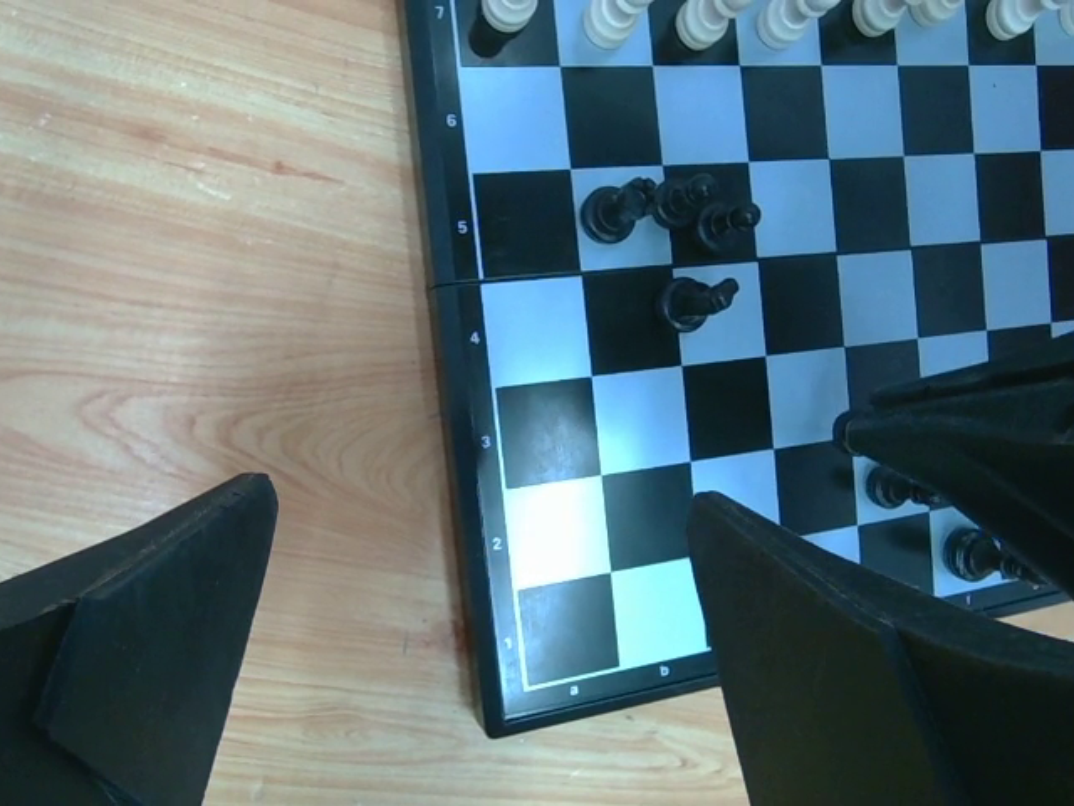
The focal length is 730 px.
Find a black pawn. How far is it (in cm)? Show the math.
Position in the image: (692, 301)
Edges: (658, 304), (729, 304)
Apparent span = 729 - 658 = 71 px
True span: about 2.1 cm
Distance from the camera = focal length * true span / apparent span = 730 * 2.1 / 71 = 21.6 cm
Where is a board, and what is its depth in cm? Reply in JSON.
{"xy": [920, 146], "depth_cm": 25.5}
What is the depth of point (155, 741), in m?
0.099
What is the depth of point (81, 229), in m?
0.206
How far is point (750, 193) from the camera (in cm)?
23.9
